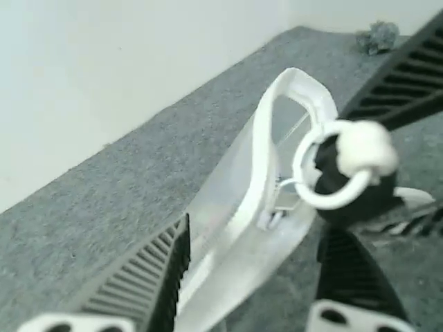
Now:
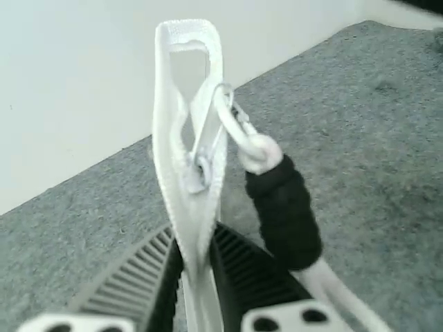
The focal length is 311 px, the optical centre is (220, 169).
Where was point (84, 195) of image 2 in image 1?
[30, 222]
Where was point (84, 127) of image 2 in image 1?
[23, 151]
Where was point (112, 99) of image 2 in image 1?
[52, 120]
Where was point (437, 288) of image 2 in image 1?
hidden
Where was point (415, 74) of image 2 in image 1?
[343, 74]
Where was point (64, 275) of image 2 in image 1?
[12, 311]
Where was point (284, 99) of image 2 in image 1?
[228, 106]
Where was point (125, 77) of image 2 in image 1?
[64, 96]
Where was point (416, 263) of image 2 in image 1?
hidden
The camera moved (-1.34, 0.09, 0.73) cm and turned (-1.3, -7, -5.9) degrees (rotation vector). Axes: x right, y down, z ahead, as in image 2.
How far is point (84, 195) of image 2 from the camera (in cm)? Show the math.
Same point in image 1: (30, 222)
Lens distortion: small
With the camera's turn undone = (30, 222) rotated by (1.3, 7, 5.9) degrees = (75, 195)
Disparity in x = 75 − 84 = -9 px, too small to triangulate
Depth ≈ 37.1 cm
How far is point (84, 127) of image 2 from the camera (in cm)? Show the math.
Same point in image 1: (23, 151)
Lens distortion: small
With the camera's turn undone = (23, 151) rotated by (1.3, 7, 5.9) degrees = (75, 128)
Disparity in x = 75 − 84 = -9 px, too small to triangulate
Depth ≈ 40.8 cm
